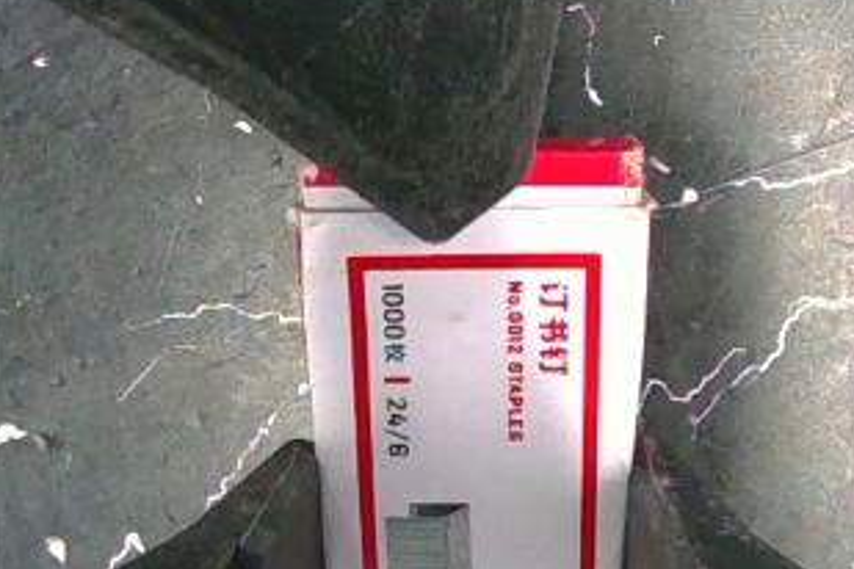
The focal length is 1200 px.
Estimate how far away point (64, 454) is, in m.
0.168
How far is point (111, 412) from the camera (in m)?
0.166
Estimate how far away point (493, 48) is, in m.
0.100
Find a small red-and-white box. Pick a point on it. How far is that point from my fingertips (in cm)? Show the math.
Where the fingertips would meet: pixel (475, 469), depth ~ 14.9 cm
Small red-and-white box: pixel (473, 330), depth ~ 12.9 cm
Ahead = object depth - fingertip depth = 12.9 - 14.9 = -2.0 cm
Right of the fingertips ~ 0.1 cm
Down from the fingertips ~ -1.7 cm
Straight-line distance = sqrt(ahead**2 + right**2 + down**2) = sqrt((-2.0)**2 + 0.1**2 + (-1.7)**2) = 2.6 cm
